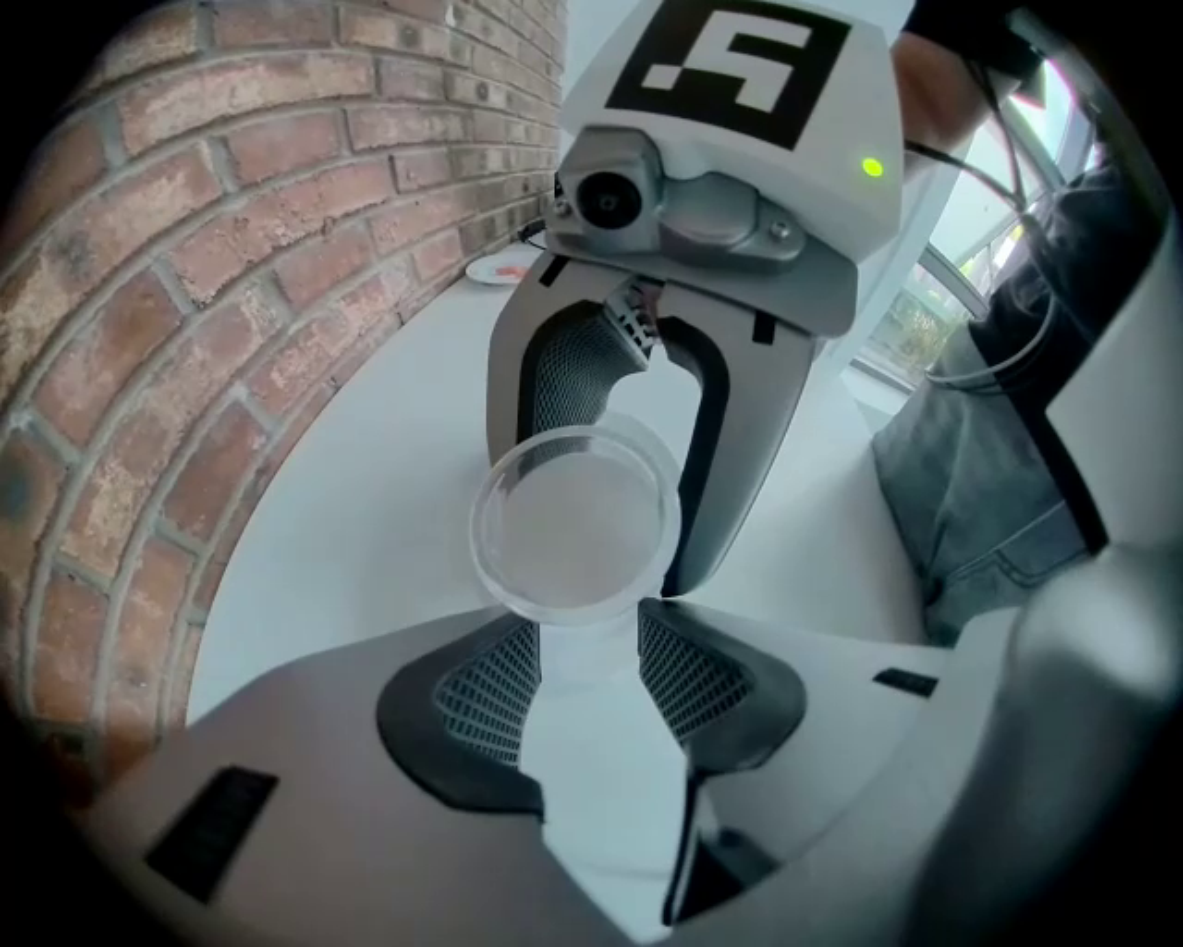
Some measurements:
[request] Would you mind estimating how wide the frosted plastic cup is?
[reply] 0.056 metres.
[request] Estimate the distance from the camera to the frosted plastic cup.
[reply] 0.075 metres.
